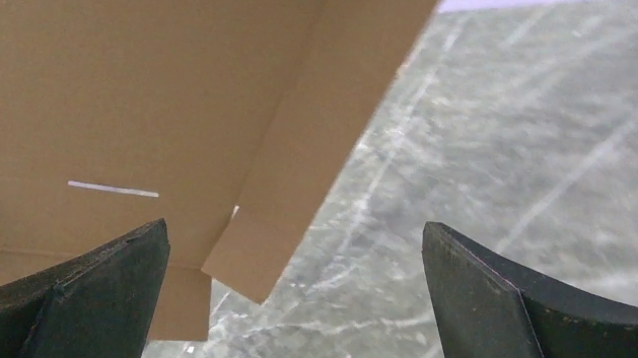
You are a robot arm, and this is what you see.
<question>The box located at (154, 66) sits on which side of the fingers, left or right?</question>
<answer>left</answer>
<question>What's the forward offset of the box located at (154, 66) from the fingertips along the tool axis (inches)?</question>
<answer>4.3 in</answer>
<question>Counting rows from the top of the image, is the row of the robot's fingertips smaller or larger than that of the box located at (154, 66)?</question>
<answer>larger</answer>
